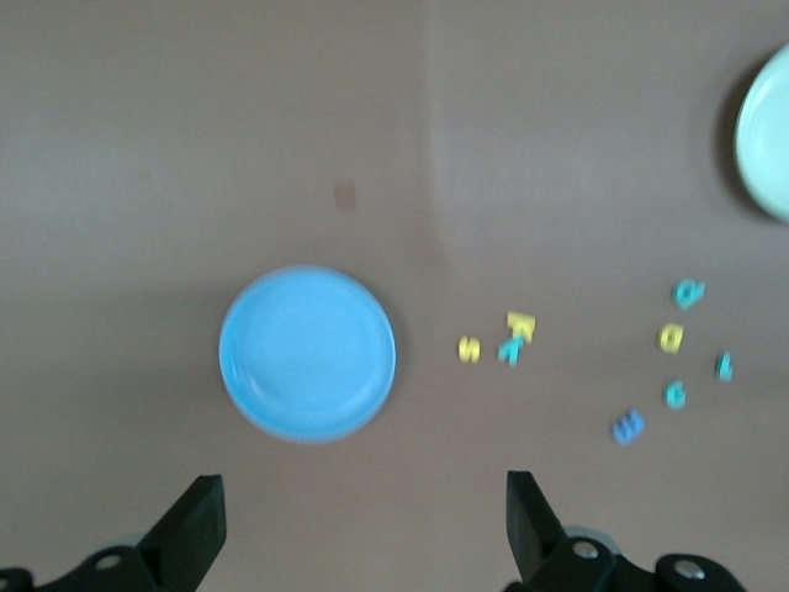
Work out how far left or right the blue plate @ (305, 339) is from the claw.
Looks like 9.9 centimeters left.
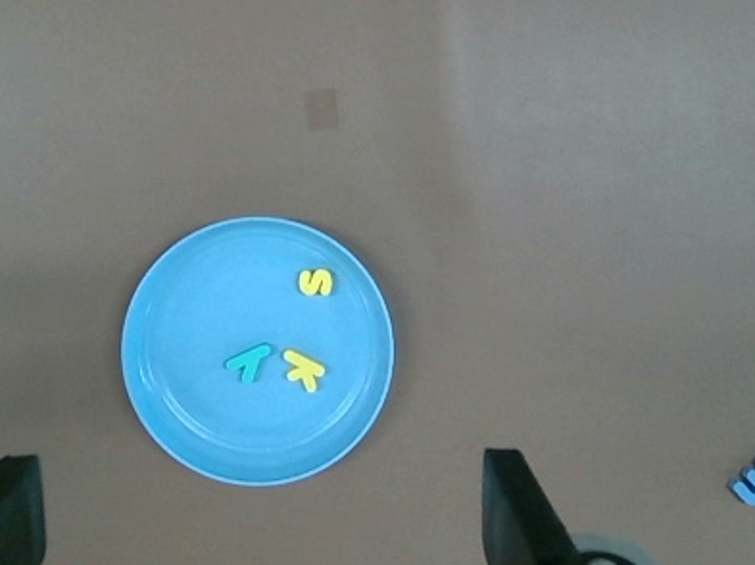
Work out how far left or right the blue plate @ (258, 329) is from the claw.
Looks like 3.2 centimeters left.
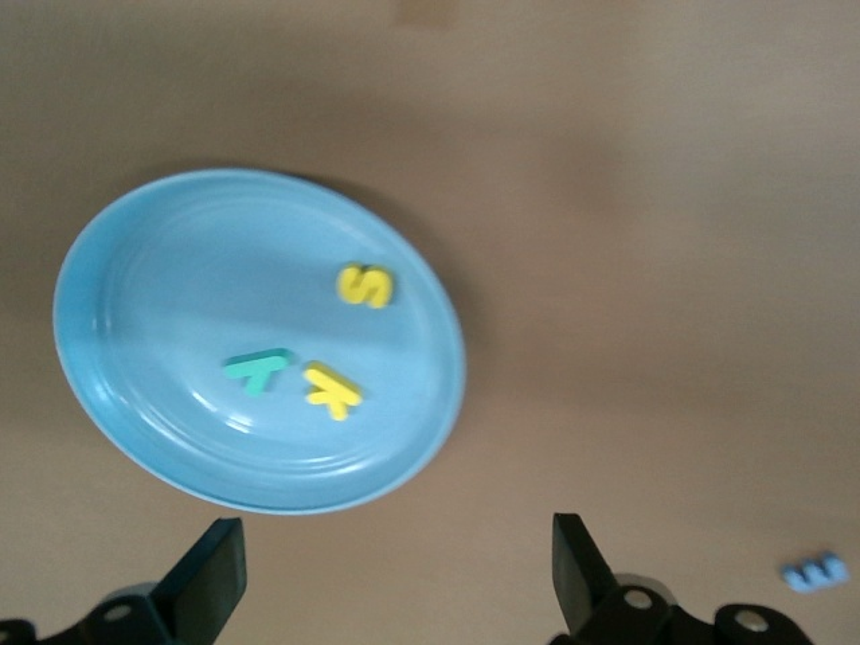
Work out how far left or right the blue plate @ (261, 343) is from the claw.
Looks like 8.1 centimeters left.
